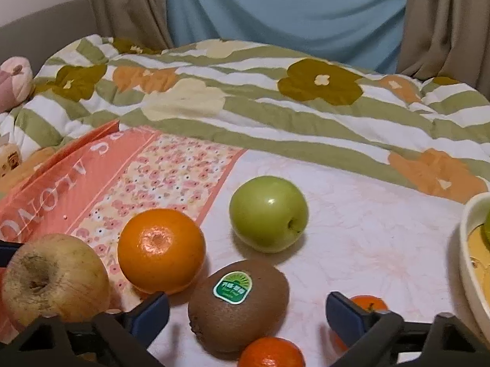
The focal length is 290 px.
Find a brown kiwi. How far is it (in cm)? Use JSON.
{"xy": [222, 325], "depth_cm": 14.9}
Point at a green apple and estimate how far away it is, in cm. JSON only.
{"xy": [268, 210], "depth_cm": 19.2}
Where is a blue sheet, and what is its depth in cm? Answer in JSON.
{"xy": [353, 24], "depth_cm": 107.0}
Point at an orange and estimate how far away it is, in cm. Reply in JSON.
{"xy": [161, 249], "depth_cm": 17.4}
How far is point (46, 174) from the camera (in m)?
0.242
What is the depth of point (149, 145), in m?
0.318
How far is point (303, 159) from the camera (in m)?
0.604
